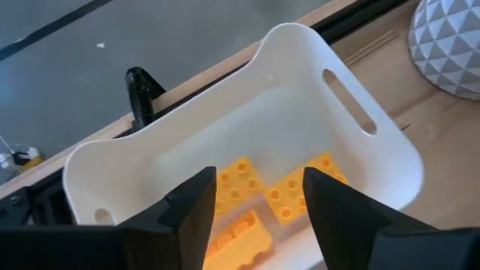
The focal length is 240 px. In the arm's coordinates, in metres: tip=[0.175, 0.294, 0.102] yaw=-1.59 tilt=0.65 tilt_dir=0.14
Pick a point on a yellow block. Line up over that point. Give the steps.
Yellow block: at (244, 240)
Where the gripper would land: (268, 192)
Error right in the image ≈ -0.020 m
Error up in the image ≈ -0.036 m
Image right, in the arm's axes = (cos(yaw), sin(yaw)) = (cos(-1.59), sin(-1.59)) = (-0.019, -1.000)
Image up, in the arm's axes = (-sin(yaw), cos(yaw)) = (1.000, -0.019)
Move = error right × image right + error up × image up = -0.020 × (-0.019, -1.000) + (-0.036) × (1.000, -0.019) = (-0.036, 0.021) m
Goal = tip + move = (0.175, 0.294) + (-0.036, 0.021) = (0.139, 0.315) m
Length of the move = √((-0.036)² + 0.021²) = 0.042 m
Lined up before the move (within 0.02 m)? 0.042 ≥ 0.02, so no
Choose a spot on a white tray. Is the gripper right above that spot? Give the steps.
White tray: at (271, 116)
Where the gripper would land: (268, 192)
Error right in the image ≈ 0.004 m
Error up in the image ≈ 0.072 m
Image right, in the arm's axes = (cos(yaw), sin(yaw)) = (cos(-1.59), sin(-1.59)) = (-0.019, -1.000)
Image up, in the arm's axes = (-sin(yaw), cos(yaw)) = (1.000, -0.019)
Move = error right × image right + error up × image up = 0.004 × (-0.019, -1.000) + 0.072 × (1.000, -0.019) = (0.072, -0.005) m
Goal = tip + move = (0.175, 0.294) + (0.072, -0.005) = (0.247, 0.289) m
Length of the move = √(0.072² + (-0.005)²) = 0.072 m
Lined up (within 0.02 m)? 0.072 ≥ 0.02, so no
